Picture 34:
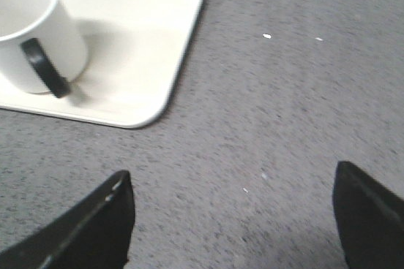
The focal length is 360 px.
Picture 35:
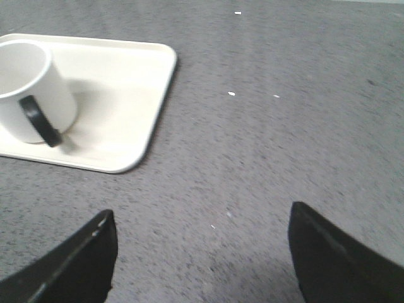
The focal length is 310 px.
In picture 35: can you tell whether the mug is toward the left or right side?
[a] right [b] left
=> [b] left
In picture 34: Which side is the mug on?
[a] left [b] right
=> [a] left
